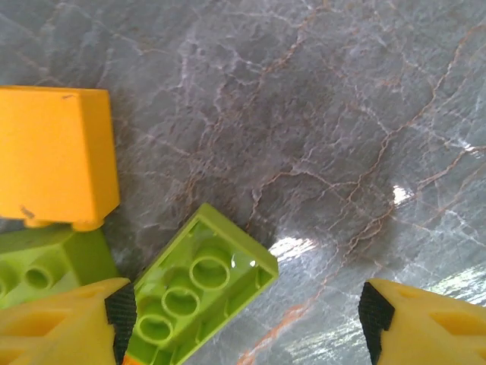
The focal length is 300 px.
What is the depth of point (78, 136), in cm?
7.9
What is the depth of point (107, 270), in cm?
10.6
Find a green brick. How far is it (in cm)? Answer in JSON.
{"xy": [213, 269], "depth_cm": 10.0}
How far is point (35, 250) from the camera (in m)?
0.09
